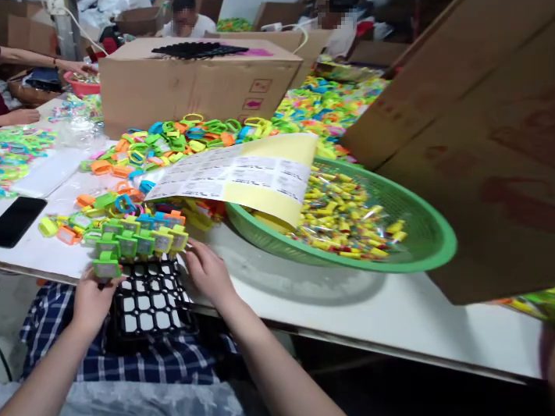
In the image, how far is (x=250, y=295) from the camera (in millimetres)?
482

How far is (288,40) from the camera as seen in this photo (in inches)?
48.70

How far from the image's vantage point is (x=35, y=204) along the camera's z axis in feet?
1.270

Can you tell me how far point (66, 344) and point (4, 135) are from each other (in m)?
0.743

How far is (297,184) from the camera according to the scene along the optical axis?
1.848 feet

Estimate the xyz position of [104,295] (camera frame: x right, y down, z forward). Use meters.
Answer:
(-0.230, 0.184, 0.322)

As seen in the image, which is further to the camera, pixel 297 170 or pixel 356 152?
pixel 356 152

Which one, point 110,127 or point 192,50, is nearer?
point 192,50

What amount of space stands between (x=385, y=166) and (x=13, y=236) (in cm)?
93.1

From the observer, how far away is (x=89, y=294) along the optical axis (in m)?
0.301

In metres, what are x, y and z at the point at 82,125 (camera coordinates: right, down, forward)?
(-0.518, -0.326, 0.559)

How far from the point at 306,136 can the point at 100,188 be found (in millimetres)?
513

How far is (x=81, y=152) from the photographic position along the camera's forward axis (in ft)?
1.908

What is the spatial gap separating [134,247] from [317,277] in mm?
366

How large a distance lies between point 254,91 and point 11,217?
75.5cm

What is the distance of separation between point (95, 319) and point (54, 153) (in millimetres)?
616

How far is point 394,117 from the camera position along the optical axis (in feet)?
2.839

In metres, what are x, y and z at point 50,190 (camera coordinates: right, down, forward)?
(-0.492, -0.041, 0.428)

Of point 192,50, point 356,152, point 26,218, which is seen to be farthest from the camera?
point 356,152

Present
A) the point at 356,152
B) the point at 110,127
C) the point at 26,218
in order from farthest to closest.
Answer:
1. the point at 356,152
2. the point at 110,127
3. the point at 26,218

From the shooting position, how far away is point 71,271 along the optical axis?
0.348 metres

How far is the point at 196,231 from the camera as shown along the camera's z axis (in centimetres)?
52.4
